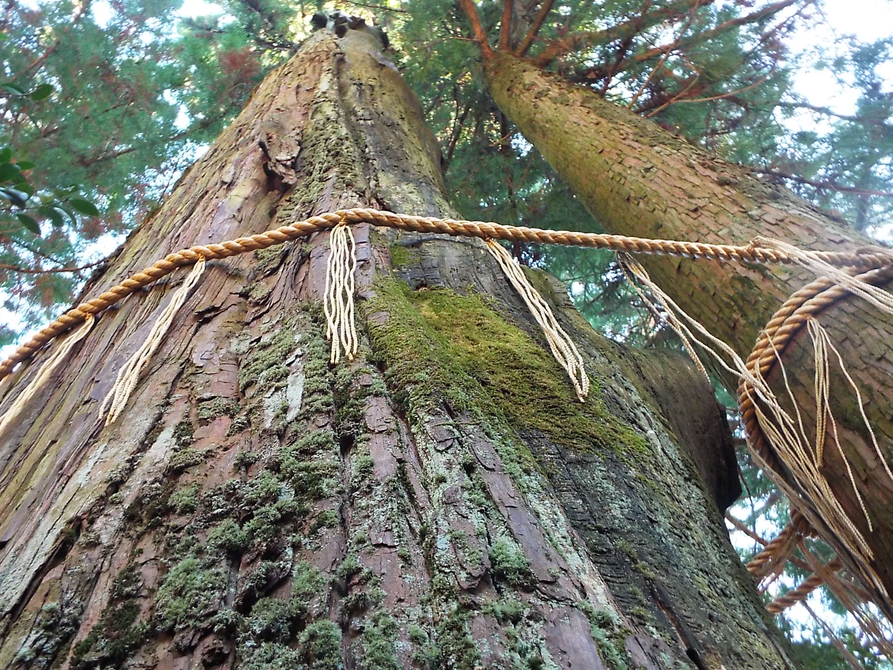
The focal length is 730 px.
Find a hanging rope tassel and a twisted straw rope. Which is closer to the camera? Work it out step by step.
Hanging rope tassel: pixel (778, 429), depth: about 128.7 cm
Twisted straw rope: pixel (802, 589), depth: about 150.8 cm
Compare the depths: 128.7 < 150.8
Closer: hanging rope tassel
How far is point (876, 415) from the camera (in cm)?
115.9
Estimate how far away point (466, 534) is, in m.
0.734
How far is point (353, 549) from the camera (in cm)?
73.4
